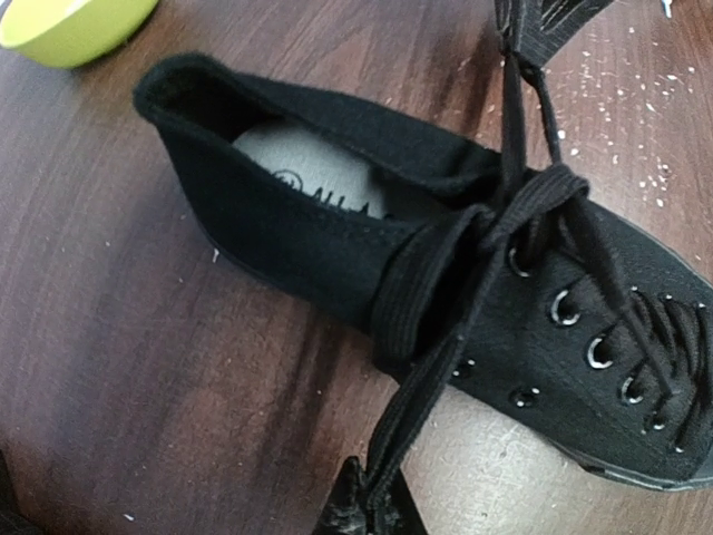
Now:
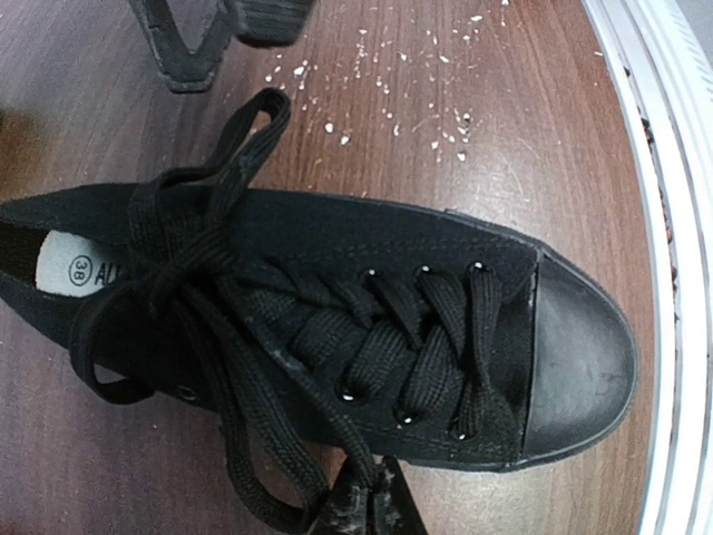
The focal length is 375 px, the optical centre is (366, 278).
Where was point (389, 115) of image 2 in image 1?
[610, 142]
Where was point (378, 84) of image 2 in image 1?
[601, 109]
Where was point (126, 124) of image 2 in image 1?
[339, 50]
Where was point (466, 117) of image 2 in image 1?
[665, 168]
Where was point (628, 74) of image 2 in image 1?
out of view
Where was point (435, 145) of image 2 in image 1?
[642, 184]
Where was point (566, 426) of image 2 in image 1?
out of view
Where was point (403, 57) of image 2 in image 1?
[620, 92]
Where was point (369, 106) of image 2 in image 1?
[594, 127]
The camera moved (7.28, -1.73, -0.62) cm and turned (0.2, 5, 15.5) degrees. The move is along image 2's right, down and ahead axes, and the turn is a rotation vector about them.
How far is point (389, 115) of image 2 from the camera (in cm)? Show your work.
In image 1: (610, 142)
Lens distortion: too large to triangulate
Estimated depth ≈ 16.4 cm
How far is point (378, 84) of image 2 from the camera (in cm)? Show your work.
In image 1: (601, 109)
Lens distortion: too large to triangulate
Estimated depth ≈ 16.7 cm
